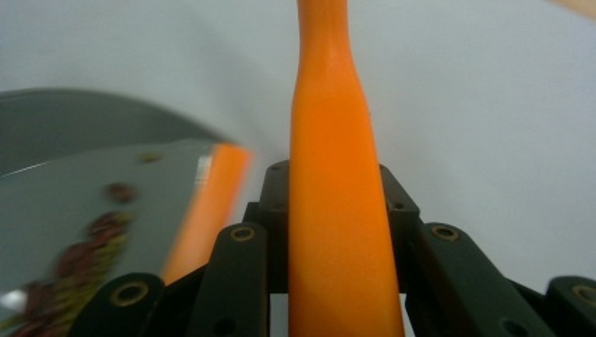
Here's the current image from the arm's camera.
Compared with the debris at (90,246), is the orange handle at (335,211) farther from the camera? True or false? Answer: False
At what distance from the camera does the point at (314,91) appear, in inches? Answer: Roughly 3.6 inches from the viewpoint.
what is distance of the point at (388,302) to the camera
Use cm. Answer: 6.3 centimetres from the camera.
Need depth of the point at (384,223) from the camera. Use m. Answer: Maybe 0.073 metres.
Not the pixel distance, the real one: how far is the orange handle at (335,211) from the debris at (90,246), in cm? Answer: 12.1 centimetres
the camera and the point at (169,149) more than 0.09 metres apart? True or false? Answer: True
